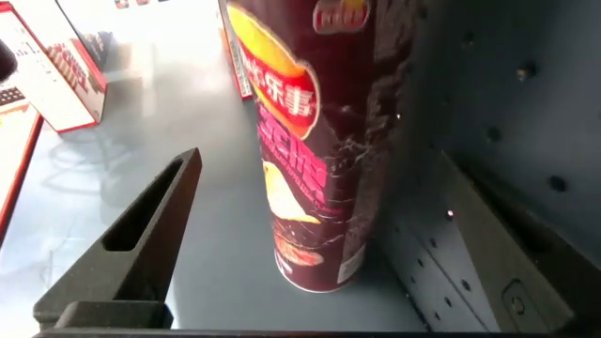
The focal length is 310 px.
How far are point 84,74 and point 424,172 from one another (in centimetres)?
39.6

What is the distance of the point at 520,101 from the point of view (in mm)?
90

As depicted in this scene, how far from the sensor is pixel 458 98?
0.366 feet

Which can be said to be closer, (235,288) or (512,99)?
(512,99)

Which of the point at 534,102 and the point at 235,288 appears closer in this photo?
the point at 534,102

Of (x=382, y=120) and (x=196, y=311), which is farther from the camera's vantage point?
(x=196, y=311)

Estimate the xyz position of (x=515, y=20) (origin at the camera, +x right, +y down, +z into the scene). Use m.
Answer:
(0.059, -0.040, 0.083)

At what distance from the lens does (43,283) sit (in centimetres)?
24.9

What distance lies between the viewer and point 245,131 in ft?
1.137

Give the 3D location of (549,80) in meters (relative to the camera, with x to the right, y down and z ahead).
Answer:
(0.066, -0.023, 0.080)

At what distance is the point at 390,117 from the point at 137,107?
14.65 inches

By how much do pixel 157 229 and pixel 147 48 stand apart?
1.639 ft

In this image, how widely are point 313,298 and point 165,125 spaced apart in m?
0.263

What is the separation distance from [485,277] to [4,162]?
45.4 cm

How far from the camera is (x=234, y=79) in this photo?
40.7cm

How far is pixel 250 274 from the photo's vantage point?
0.249 m

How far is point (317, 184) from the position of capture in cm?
13.0

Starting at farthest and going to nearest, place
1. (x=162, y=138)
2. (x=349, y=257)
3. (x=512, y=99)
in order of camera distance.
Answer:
(x=162, y=138)
(x=349, y=257)
(x=512, y=99)

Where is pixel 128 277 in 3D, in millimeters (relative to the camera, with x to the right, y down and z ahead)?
(-38, 25, 68)

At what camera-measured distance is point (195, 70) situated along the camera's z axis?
436 millimetres

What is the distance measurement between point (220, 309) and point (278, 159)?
0.157m

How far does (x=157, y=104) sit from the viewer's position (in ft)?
1.284

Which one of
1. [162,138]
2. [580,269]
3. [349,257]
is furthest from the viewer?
[162,138]
